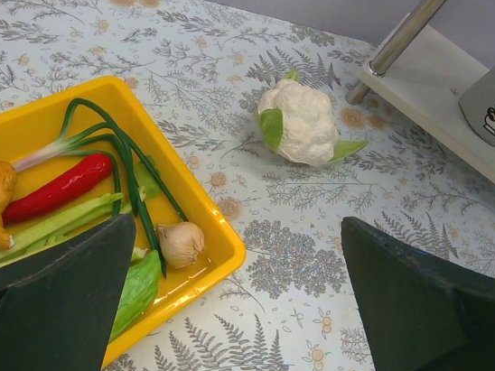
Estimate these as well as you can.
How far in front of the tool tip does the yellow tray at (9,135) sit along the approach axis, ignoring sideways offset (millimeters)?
Still 168 millimeters.
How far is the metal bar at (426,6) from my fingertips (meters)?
The metal bar at (426,6) is 0.39 meters away.
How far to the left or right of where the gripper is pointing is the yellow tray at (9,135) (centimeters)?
About 22 centimeters to the left.
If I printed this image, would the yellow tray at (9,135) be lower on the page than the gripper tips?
No.
